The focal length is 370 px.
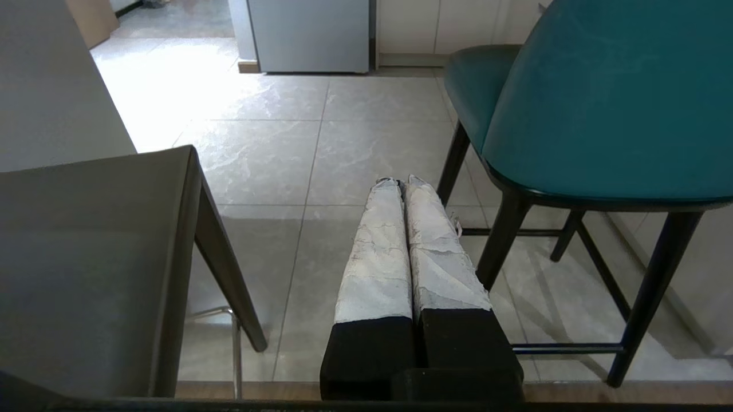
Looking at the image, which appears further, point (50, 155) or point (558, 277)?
point (558, 277)

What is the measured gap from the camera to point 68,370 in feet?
0.849

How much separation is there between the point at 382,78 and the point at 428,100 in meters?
0.338

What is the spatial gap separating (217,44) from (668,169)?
8.591ft

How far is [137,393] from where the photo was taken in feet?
0.820

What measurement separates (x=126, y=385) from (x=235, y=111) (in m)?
1.679

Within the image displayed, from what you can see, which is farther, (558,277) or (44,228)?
(558,277)

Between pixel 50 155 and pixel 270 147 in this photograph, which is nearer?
pixel 50 155

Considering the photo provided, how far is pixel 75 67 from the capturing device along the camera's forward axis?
885 millimetres

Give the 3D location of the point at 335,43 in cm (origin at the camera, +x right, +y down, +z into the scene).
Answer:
(-17.1, -88.9, 198.0)

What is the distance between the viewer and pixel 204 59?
2239mm

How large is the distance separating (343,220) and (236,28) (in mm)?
1376

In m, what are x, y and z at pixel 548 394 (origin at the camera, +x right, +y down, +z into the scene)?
(0.401, 0.407, 0.817)

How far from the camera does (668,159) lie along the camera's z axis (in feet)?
1.360

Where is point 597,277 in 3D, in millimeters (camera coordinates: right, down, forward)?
(652, 191, 1049)

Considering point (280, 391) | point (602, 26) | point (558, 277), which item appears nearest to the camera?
point (602, 26)

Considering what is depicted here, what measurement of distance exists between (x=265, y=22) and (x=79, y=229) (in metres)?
1.851

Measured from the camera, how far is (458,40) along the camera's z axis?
2057 millimetres

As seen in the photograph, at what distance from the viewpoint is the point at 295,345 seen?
89.2cm

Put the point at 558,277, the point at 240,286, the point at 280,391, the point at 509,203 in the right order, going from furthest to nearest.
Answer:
the point at 558,277 → the point at 280,391 → the point at 240,286 → the point at 509,203

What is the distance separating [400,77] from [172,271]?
1.937 metres

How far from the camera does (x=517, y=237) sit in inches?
46.24

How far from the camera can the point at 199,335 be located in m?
0.908
